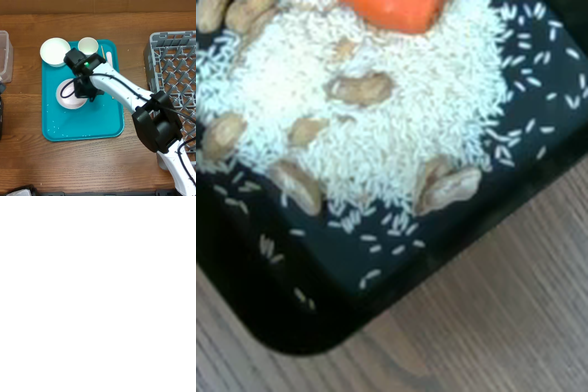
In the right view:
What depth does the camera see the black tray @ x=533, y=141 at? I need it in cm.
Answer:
Close to 31.3 centimetres.
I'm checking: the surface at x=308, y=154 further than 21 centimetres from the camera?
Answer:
Yes
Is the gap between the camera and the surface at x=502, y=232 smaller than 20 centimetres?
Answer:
No
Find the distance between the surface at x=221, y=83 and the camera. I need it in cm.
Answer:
Roughly 32.6 centimetres.
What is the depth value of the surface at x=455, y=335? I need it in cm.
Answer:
Close to 32.0 centimetres.
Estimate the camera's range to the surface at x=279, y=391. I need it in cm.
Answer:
Somewhere near 33.0 centimetres.
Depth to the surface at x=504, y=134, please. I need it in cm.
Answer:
Depth: 31.3 centimetres.
